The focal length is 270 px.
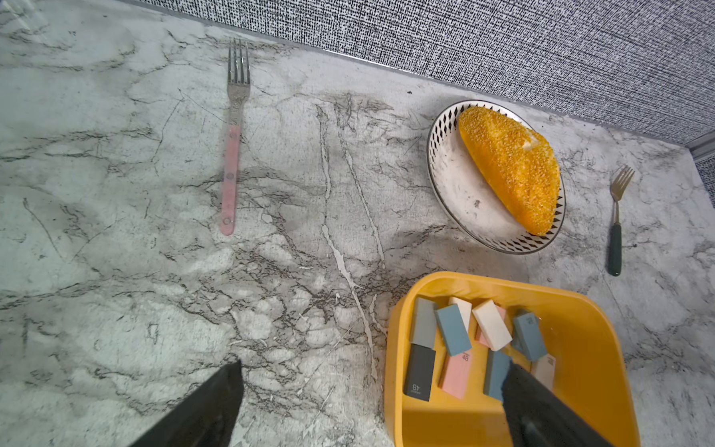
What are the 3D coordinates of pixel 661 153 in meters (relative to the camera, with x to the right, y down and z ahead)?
(0.580, -0.125, 0.488)

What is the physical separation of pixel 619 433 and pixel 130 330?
17.21 inches

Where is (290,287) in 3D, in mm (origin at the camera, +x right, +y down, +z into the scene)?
(-64, 59, 264)

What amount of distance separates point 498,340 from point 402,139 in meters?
0.249

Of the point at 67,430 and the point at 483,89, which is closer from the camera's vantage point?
the point at 67,430

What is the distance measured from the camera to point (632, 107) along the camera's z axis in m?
0.476

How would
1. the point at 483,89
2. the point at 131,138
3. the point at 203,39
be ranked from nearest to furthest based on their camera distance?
1. the point at 131,138
2. the point at 203,39
3. the point at 483,89

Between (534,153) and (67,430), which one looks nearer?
(67,430)

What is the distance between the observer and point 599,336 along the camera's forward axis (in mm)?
266

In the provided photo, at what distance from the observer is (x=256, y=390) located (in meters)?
0.232

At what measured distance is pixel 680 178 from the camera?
48.0 cm

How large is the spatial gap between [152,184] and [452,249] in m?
0.322

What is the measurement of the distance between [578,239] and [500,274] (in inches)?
6.01

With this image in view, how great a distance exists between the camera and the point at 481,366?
283 millimetres

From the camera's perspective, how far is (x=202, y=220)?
0.263m

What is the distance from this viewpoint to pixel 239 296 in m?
0.251

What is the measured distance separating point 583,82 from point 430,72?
0.261m

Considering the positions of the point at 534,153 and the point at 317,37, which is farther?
the point at 317,37

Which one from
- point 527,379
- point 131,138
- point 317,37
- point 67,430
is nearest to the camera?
point 527,379

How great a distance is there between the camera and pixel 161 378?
0.220 metres

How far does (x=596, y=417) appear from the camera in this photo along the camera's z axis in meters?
0.253

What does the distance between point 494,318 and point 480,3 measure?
0.368 meters

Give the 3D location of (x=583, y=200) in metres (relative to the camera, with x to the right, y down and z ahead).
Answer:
(0.347, -0.033, 0.399)
